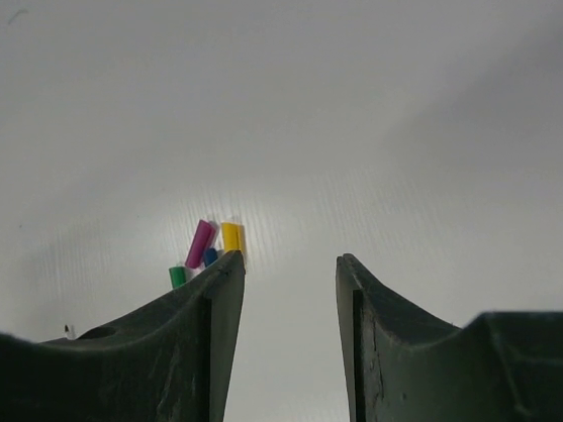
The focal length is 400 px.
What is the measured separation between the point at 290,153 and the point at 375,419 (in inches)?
10.70

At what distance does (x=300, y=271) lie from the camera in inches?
12.09

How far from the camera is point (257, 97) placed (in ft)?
1.129

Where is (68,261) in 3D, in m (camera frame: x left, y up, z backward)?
(0.217, -0.052, -0.416)

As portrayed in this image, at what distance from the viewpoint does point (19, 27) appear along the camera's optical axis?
50.4 cm

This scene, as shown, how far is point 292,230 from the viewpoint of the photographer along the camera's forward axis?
31.4 cm

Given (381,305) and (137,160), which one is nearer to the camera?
(381,305)

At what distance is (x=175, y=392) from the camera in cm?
7.1

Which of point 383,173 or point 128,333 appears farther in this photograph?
point 383,173

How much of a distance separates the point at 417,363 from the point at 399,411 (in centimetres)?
1.7

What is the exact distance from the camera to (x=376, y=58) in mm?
302

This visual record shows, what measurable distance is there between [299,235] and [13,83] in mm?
422

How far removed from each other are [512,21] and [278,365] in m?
0.301

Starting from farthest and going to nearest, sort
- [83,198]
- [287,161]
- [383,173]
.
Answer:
[83,198], [287,161], [383,173]

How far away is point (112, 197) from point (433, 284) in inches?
12.16

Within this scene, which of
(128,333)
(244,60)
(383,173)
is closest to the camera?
(128,333)

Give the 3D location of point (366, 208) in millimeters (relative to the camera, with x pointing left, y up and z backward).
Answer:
(-63, 2, -291)

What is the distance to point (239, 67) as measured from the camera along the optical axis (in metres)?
0.356

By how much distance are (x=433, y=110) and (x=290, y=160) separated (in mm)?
115

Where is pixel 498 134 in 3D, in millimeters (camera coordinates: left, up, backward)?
(-147, 52, -259)

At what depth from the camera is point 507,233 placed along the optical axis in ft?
0.818

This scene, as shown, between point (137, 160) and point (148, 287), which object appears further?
point (137, 160)

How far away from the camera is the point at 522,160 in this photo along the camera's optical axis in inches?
9.87
